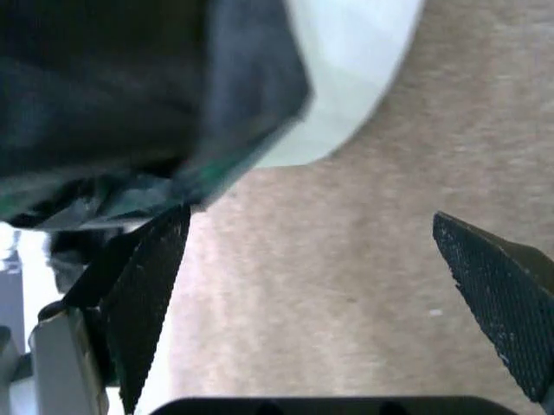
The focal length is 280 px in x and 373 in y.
Which is the far one, pixel [291, 190] or pixel [489, 304]?
a: pixel [291, 190]
b: pixel [489, 304]
Answer: a
Say how far pixel [231, 198] is from pixel [531, 103].
a: 15.4 cm
b: 46.8 cm
c: 8.8 cm
d: 26.8 cm
Answer: d
How far is pixel [422, 29] from pixel [291, 190]?
a: 6.5 cm
b: 13.6 cm
Answer: b
Q: distance between pixel [489, 304] and pixel [377, 187]?
a: 53.8 cm
b: 18.9 cm
c: 11.2 cm
d: 31.9 cm
Answer: c
Pixel [422, 29]: less than 41 cm from camera?
a: Yes
b: No
Answer: a
Find how much deeper pixel [231, 198] is than pixel [531, 103] in this image.
a: 43.1 cm
b: 20.1 cm
c: 9.4 cm
d: 4.4 cm
Answer: b
Which of pixel [121, 354] or pixel [377, 187] is the shorter distance from the camera?
a: pixel [377, 187]
b: pixel [121, 354]
Answer: b
